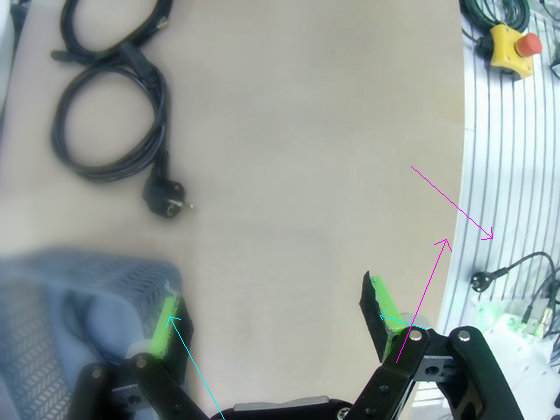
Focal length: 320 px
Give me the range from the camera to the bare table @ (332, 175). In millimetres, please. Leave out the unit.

315

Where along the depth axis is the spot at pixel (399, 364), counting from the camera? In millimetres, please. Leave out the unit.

81

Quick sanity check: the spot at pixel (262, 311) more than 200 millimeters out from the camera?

yes

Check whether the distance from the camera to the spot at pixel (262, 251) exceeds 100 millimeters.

yes

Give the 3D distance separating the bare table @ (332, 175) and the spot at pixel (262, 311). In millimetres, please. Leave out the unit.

164

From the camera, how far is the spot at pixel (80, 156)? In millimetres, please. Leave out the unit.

316

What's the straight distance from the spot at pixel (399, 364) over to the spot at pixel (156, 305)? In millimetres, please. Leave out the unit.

224

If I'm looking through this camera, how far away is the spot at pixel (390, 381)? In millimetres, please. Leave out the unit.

74

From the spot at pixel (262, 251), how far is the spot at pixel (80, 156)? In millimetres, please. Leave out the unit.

240

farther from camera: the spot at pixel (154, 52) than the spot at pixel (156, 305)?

yes

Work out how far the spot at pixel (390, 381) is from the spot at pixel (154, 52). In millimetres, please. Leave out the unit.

360

